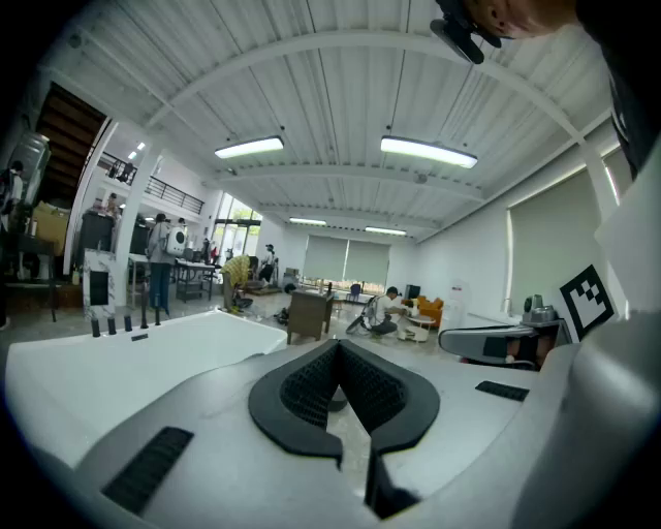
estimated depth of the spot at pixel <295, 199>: 4.10 m
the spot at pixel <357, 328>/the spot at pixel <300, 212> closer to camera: The spot at pixel <357, 328>
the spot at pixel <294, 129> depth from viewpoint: 1.74 m
